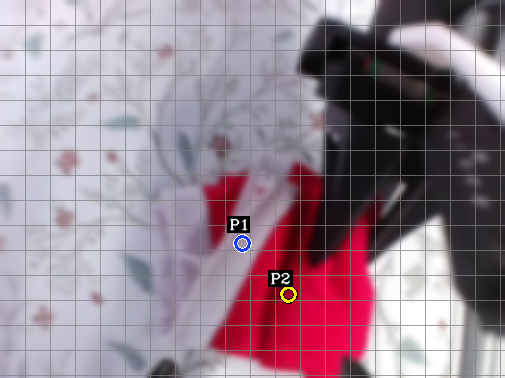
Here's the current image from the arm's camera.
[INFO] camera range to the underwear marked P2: 0.141 m
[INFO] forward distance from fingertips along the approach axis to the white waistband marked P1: 0.060 m
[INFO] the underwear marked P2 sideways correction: right by 0.013 m
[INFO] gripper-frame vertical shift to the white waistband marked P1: up by 0.015 m
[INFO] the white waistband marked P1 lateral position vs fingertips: left by 0.008 m
